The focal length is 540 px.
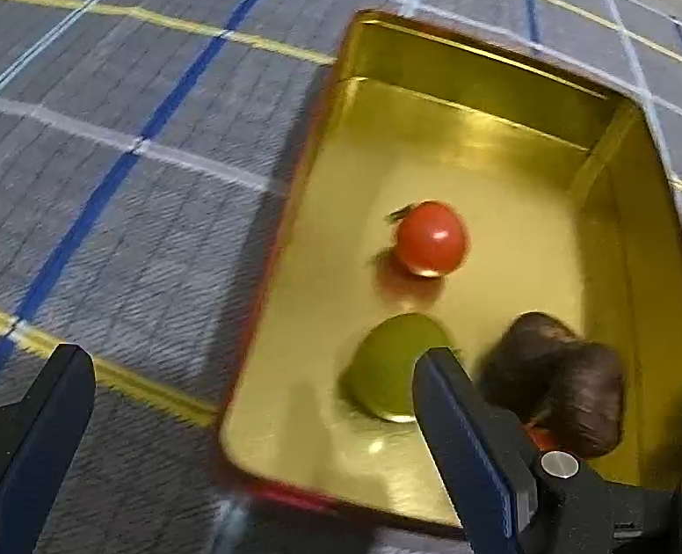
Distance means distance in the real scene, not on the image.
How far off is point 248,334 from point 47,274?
0.105m

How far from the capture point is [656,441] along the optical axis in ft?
0.646

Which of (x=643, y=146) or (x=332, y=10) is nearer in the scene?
(x=643, y=146)

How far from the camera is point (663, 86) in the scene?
0.393m

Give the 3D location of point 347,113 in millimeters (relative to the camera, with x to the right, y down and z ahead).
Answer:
(5, -86, 280)

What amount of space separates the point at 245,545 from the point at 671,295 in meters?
0.203

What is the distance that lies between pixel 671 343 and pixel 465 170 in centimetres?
13.8

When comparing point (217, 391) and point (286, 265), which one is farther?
point (286, 265)

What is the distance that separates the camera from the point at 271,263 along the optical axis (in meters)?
0.164

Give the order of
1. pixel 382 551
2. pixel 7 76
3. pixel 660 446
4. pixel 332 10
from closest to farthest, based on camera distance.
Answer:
pixel 382 551
pixel 660 446
pixel 7 76
pixel 332 10

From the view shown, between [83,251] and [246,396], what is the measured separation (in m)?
0.092

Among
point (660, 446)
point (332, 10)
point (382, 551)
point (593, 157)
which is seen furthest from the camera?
point (332, 10)

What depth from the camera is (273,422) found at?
0.187 metres

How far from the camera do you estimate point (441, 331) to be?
0.185 metres

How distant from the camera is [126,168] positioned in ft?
0.771

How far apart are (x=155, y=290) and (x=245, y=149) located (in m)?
0.088

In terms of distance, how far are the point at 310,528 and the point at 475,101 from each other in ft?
0.788

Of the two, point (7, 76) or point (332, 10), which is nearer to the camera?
point (7, 76)

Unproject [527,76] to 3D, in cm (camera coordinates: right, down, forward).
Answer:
(10.8, -10.7, 27.5)

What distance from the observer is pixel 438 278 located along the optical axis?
236 millimetres

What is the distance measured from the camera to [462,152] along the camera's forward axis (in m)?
0.283

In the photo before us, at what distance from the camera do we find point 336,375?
0.202 metres

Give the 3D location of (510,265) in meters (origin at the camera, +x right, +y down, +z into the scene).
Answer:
(0.081, -0.004, 0.249)
